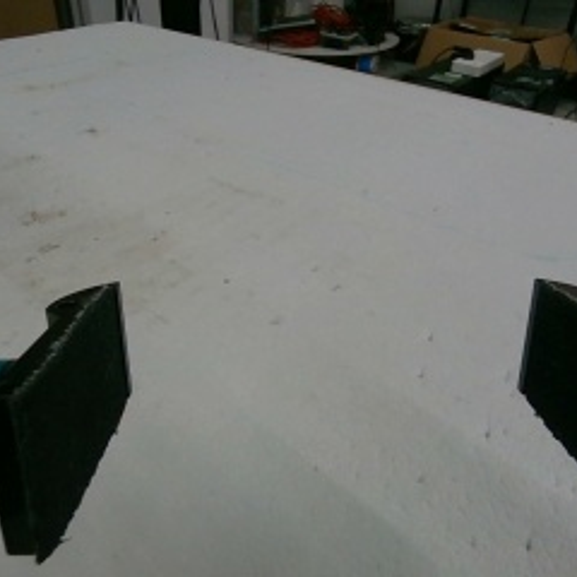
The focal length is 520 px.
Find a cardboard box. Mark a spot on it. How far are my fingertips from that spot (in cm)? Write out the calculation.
Where the fingertips would meet: at (310, 318), depth ≈ 11.2 cm
Cardboard box: at (539, 46), depth ≈ 211.2 cm
Ahead = object depth - fingertip depth = 211.2 - 11.2 = 200.0 cm
Right of the fingertips ≈ 109.2 cm
Down from the fingertips ≈ -98.7 cm
Straight-line distance = √(ahead² + right² + down²) = √(200.0² + 109.2² + (-98.7)²) = 248.3 cm
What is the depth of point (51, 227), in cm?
24.6
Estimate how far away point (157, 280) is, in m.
0.214
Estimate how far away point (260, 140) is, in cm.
33.6
